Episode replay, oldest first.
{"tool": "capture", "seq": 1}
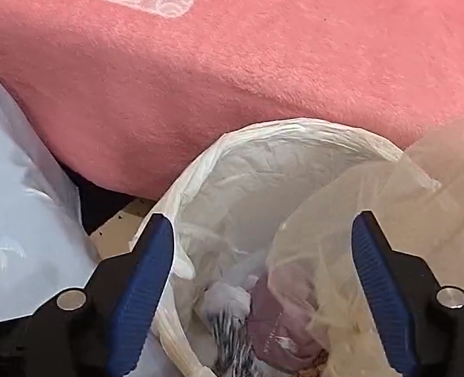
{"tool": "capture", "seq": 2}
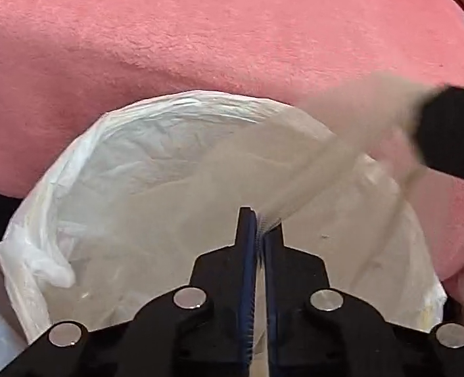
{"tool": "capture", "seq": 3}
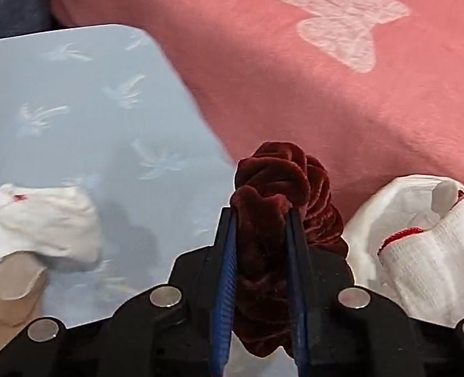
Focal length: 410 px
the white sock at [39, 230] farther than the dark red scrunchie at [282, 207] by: 11.8 cm
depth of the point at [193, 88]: 51.6 cm
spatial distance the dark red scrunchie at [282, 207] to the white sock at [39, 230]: 18.2 cm
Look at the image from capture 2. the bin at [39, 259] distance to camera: 18.7 cm
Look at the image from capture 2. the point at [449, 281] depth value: 43.3 cm
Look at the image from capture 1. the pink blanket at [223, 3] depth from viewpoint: 37.8 cm
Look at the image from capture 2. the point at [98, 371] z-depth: 7.5 cm
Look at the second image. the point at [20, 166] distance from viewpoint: 37.4 cm
